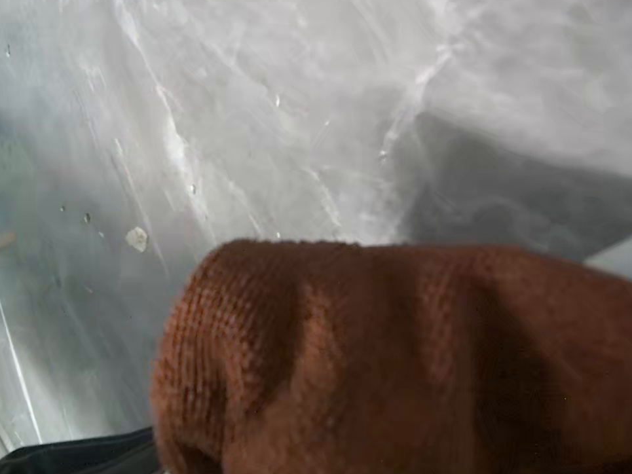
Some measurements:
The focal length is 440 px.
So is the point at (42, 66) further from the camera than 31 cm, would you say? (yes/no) no
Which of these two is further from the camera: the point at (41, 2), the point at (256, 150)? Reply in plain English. The point at (41, 2) lies farther out.
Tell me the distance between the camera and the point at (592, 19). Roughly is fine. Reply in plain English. Maybe 8 cm.
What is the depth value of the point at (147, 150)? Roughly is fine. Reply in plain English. It's 15 cm away.
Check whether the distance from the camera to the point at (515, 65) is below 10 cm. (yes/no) yes
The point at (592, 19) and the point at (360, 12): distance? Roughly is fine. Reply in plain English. I'd say 4 cm.
